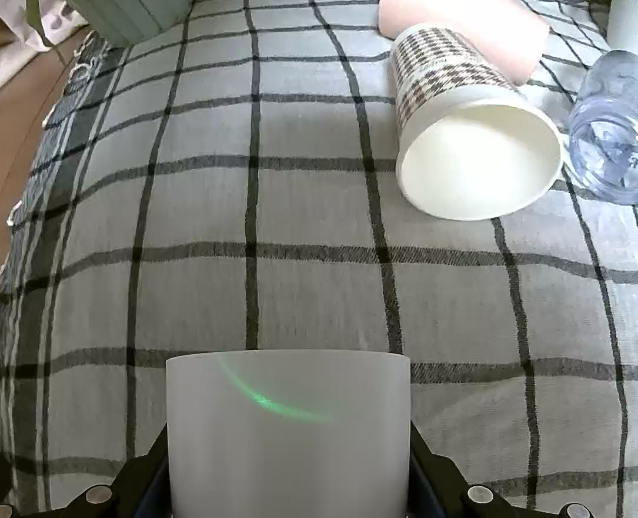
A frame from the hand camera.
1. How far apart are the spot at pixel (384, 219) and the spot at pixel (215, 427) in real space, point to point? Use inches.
about 4.8 inches
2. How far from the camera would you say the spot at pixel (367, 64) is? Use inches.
about 8.6 inches
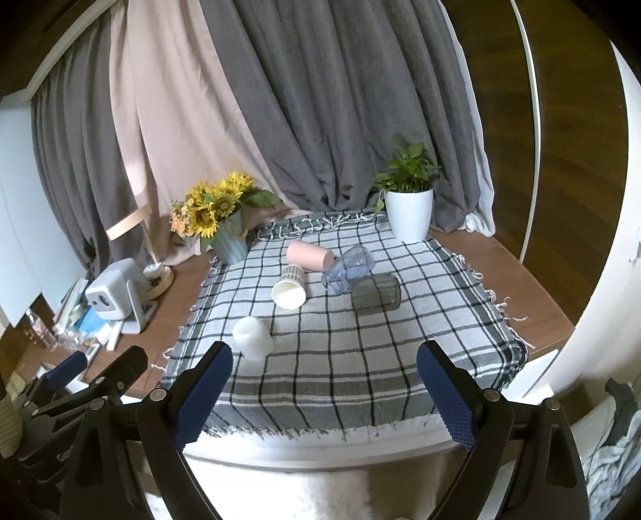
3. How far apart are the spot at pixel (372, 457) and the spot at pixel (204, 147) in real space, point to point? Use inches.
about 40.8 inches
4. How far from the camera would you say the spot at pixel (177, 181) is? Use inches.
about 26.4 inches
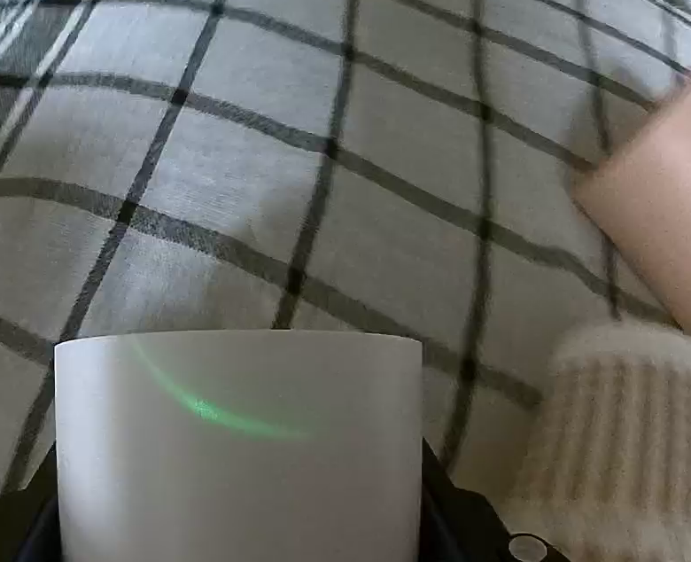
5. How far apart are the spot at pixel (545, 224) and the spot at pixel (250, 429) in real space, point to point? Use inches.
about 6.2 inches
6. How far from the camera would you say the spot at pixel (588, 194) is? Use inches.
about 6.7 inches
